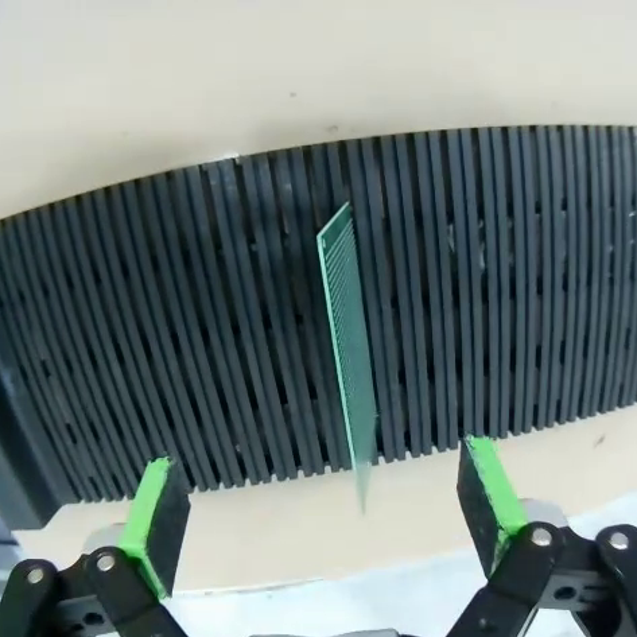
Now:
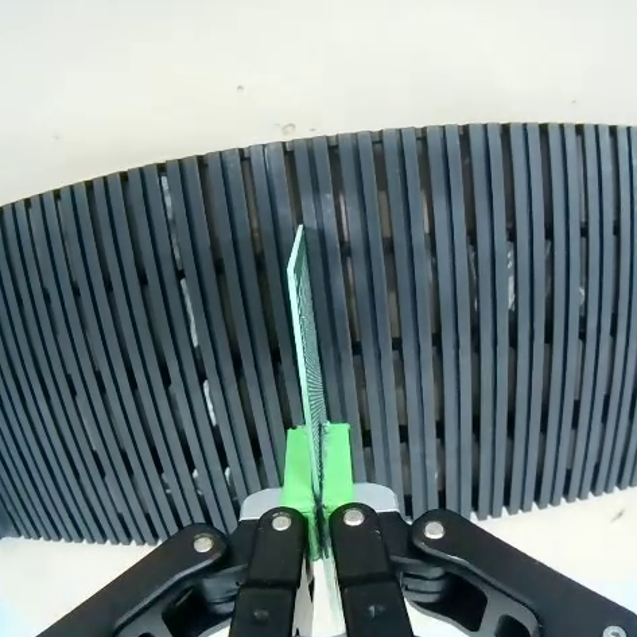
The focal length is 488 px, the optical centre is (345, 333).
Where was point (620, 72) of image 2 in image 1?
[590, 78]
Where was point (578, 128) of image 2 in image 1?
[559, 128]
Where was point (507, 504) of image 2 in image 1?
[511, 427]
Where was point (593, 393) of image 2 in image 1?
[575, 334]
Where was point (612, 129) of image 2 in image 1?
[584, 128]
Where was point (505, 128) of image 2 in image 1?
[504, 129]
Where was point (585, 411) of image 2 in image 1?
[569, 349]
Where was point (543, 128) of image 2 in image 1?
[532, 128]
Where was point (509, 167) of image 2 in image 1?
[507, 159]
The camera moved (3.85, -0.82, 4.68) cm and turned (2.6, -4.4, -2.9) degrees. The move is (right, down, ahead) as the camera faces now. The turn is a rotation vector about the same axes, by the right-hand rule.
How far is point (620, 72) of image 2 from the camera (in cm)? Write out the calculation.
Match in image 1: (590, 78)
Lens distortion: too large to triangulate
Depth ≈ 17.2 cm
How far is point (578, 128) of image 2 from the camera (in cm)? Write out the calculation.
Match in image 1: (559, 128)
Lens distortion: too large to triangulate
Depth ≈ 16.5 cm
